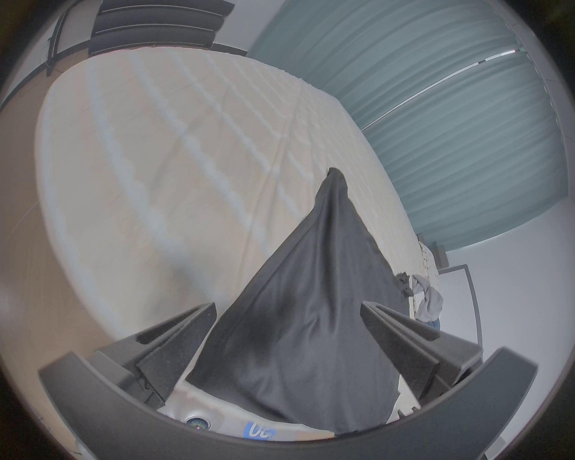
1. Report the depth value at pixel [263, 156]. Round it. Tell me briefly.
Roughly 21 cm from the viewpoint.
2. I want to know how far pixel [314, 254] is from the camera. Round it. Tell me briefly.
20 cm.
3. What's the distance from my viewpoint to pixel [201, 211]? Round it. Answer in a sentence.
It's about 13 cm away.
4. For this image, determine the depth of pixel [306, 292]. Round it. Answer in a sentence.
That's 17 cm.
